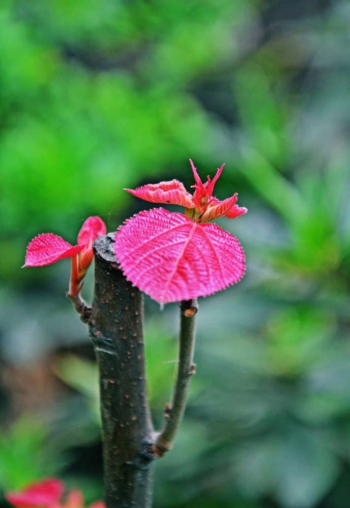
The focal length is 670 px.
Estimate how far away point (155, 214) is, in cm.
26.4
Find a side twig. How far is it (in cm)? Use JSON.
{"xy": [181, 377], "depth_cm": 29.5}
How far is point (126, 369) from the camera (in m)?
0.308
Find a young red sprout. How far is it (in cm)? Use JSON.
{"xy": [181, 242], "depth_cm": 26.2}
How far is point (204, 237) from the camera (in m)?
0.264
